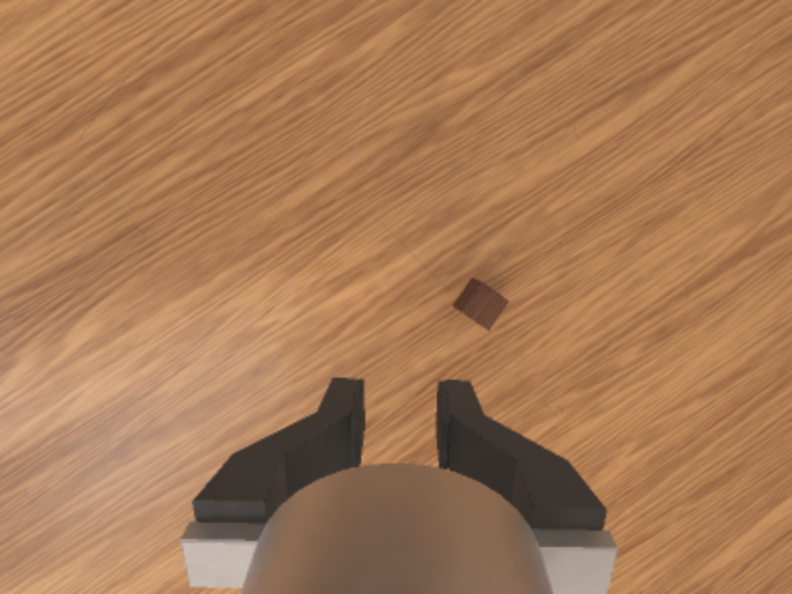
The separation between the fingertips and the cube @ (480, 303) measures 11.2 cm.
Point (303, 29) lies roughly 19.6 cm from the fingertips.
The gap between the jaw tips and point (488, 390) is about 14.0 cm.
